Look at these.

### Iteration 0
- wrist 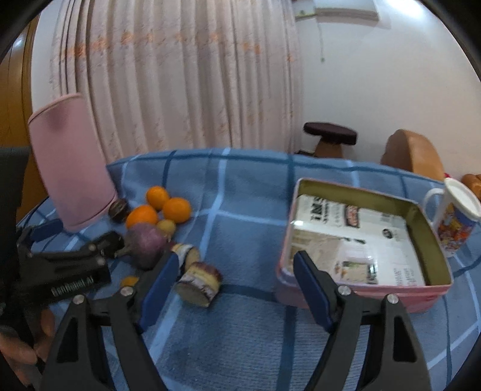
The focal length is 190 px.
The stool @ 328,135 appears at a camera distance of 1585 millimeters.

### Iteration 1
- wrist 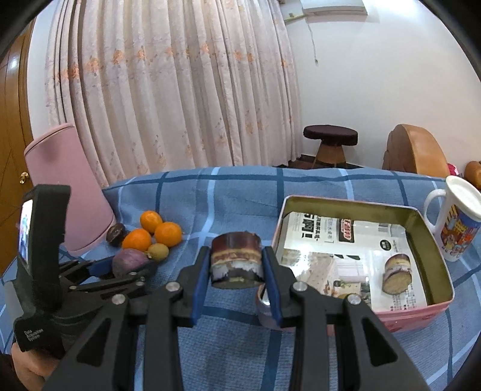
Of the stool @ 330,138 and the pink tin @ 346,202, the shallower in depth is the pink tin.
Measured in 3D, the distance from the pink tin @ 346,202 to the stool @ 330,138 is 1741 millimeters.
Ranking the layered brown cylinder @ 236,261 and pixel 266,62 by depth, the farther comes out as pixel 266,62.
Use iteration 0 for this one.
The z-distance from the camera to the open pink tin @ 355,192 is 210 millimeters.
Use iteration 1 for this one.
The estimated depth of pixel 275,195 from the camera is 258 millimeters.
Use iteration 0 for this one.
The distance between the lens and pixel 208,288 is 138 millimeters.
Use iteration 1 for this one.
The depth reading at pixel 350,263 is 174 millimeters.
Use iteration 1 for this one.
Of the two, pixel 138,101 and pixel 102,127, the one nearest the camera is pixel 102,127.
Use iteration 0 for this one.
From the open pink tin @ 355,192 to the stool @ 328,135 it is 1732 millimeters.
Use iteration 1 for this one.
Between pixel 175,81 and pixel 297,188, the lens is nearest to pixel 297,188.
